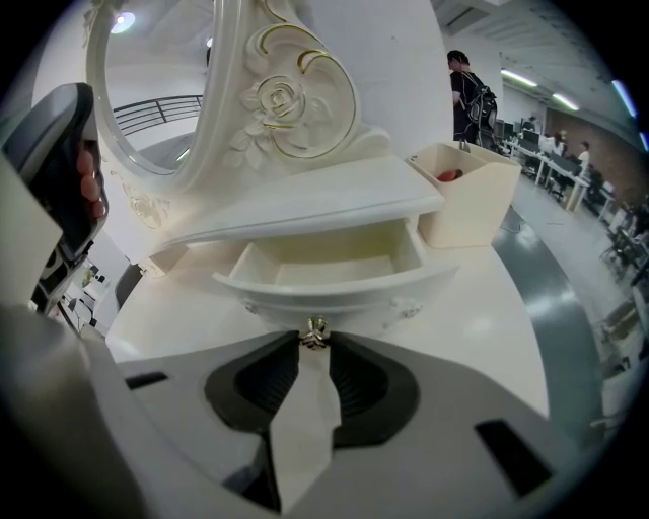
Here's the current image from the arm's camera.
**Question:** Let me know the depth of the spot at pixel (246, 334).
**Answer:** 0.159 m

**Question:** What is the direct line distance between the spot at pixel (438, 156) and the spot at pixel (269, 218)?
**Answer:** 0.258 m

**Question:** Does the spot at pixel (374, 203) fall at a range of less than 0.04 m from the camera? True or false?
**Answer:** false

**Question:** The spot at pixel (207, 162) and the spot at pixel (269, 218): which one is nearer to the camera?
**Answer:** the spot at pixel (269, 218)

**Question:** How much is the distance from the spot at pixel (343, 130) to the spot at pixel (207, 162)?
**Answer:** 0.218 m

